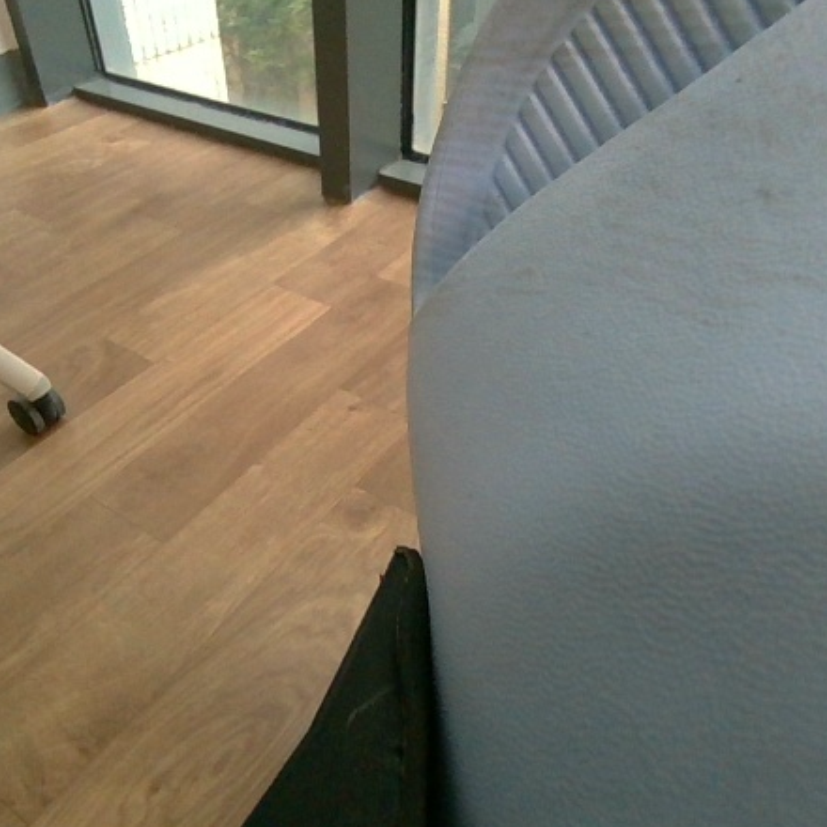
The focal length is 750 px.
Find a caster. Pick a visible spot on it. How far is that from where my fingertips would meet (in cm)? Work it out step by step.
Where the fingertips would meet: pixel (436, 571), depth ≈ 10.2 cm
Caster: pixel (36, 416), depth ≈ 85.7 cm
Ahead = object depth - fingertip depth = 85.7 - 10.2 = 75.5 cm
Right of the fingertips ≈ -39.1 cm
Down from the fingertips ≈ -1.8 cm
Total distance = √(ahead² + right² + down²) = √(75.5² + (-39.1)² + (-1.8)²) = 85.0 cm
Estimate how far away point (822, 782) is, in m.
0.060
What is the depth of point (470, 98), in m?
0.093
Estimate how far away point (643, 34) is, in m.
0.080
